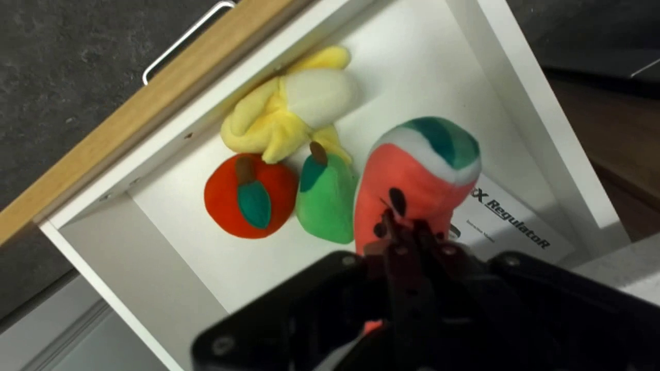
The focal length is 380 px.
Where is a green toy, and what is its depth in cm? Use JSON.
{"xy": [324, 205], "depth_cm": 32.2}
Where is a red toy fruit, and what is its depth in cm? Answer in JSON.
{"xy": [278, 198], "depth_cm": 33.2}
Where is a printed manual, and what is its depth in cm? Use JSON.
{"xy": [508, 222], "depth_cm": 35.6}
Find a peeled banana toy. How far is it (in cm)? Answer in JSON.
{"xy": [319, 98], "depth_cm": 29.0}
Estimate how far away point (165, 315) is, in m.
0.39
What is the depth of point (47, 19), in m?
1.13
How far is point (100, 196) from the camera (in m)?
0.33
